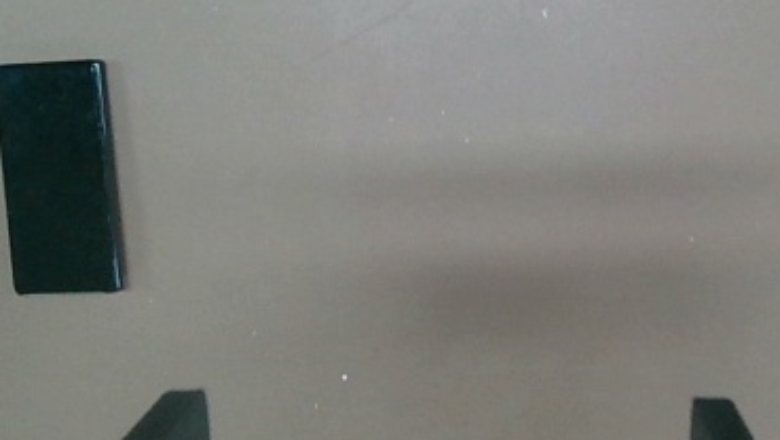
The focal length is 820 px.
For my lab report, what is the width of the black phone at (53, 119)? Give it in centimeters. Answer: Approximately 7.5cm
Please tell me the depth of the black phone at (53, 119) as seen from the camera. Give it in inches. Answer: Approximately 21.2in
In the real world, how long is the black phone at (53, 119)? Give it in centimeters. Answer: Approximately 15.4cm
